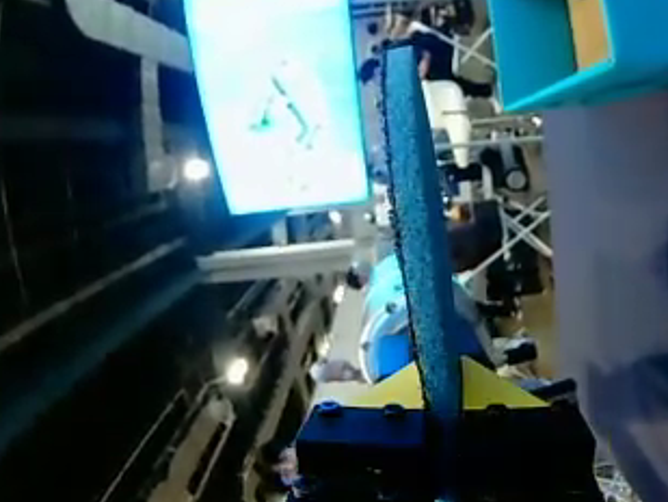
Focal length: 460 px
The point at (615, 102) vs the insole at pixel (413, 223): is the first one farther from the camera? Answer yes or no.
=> Yes.
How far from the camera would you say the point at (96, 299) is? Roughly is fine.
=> Approx. 4.95 m.
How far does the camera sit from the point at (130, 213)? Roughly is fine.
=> Approx. 5.59 m.
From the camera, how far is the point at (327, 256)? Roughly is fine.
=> Approx. 6.37 m.
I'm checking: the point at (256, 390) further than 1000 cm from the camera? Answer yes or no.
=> No.
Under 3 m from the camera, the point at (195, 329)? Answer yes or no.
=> No.
